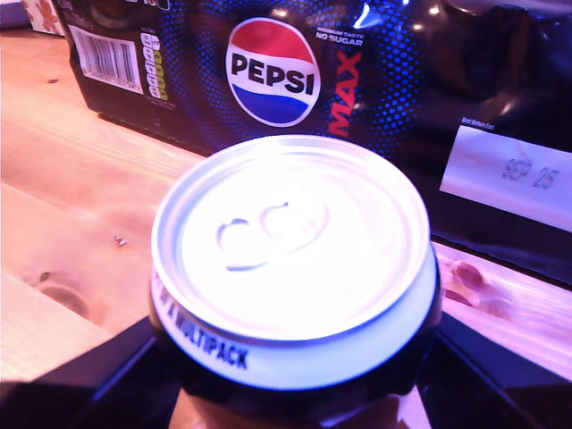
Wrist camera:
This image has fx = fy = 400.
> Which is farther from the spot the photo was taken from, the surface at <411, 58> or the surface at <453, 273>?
The surface at <453, 273>
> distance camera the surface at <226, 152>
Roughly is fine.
10 cm
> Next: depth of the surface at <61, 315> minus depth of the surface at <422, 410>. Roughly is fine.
3 cm
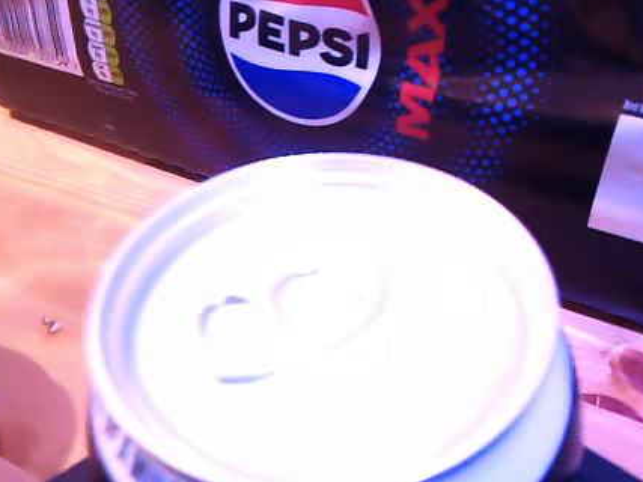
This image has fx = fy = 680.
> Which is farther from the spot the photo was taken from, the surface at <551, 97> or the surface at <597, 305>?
The surface at <597, 305>
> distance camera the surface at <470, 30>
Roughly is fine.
19 cm
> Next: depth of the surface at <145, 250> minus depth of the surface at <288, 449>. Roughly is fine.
2 cm
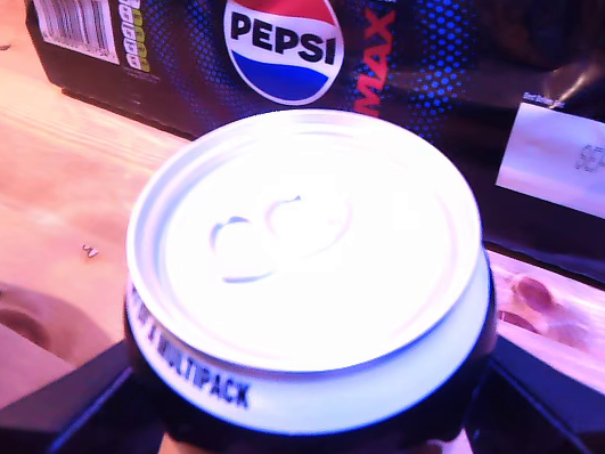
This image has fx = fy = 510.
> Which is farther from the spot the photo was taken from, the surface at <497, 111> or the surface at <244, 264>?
The surface at <497, 111>
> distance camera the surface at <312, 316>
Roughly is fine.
7 cm
